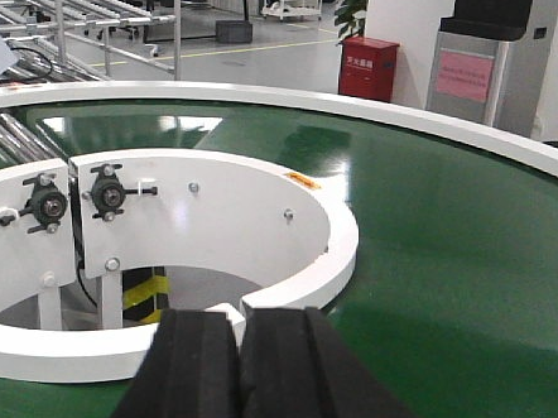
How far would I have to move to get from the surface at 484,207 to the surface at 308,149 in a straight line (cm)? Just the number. 37
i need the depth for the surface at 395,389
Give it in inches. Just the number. 25
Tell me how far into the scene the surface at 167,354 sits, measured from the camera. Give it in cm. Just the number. 10
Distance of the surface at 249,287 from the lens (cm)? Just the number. 107
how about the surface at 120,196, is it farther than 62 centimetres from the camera yes
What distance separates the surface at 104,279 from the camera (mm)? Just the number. 1121
